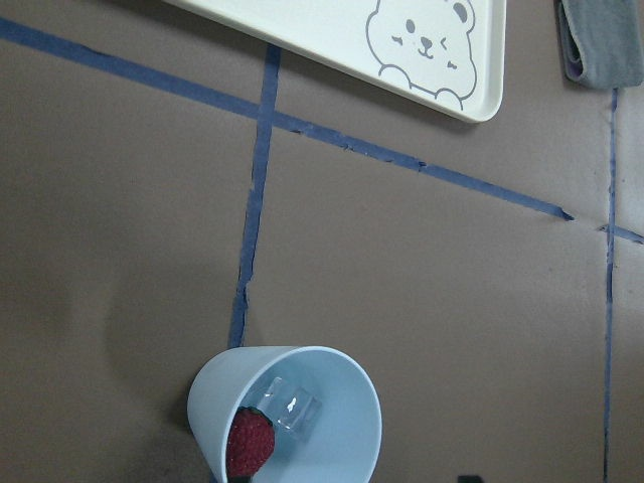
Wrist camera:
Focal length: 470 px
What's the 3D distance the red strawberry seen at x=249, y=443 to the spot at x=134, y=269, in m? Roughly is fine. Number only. 0.10
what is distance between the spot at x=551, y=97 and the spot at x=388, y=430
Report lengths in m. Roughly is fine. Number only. 0.34
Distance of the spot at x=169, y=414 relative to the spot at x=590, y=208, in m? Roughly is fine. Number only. 0.43
